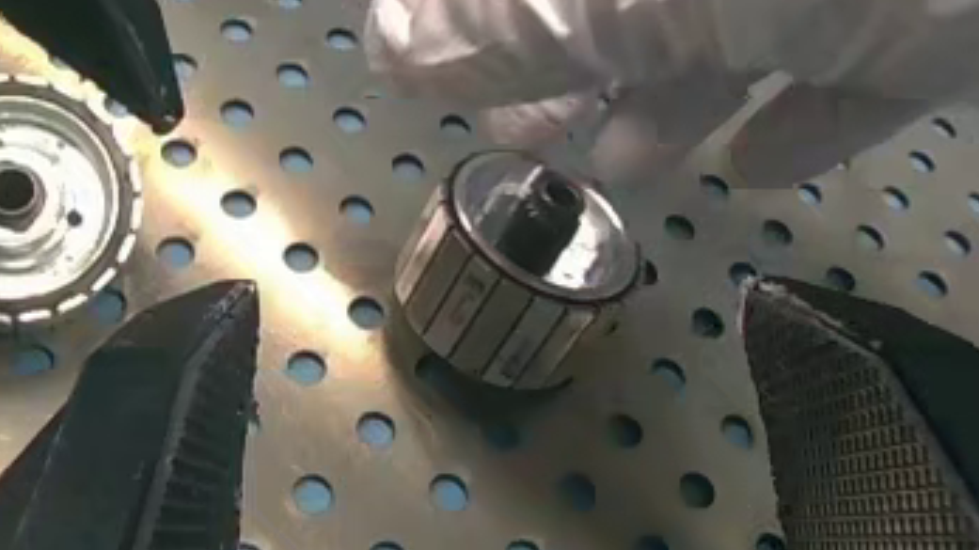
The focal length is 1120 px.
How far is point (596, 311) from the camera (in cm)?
18.2
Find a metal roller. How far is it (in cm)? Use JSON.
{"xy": [520, 260], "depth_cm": 18.0}
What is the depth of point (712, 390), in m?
0.214
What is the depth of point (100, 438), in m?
0.074
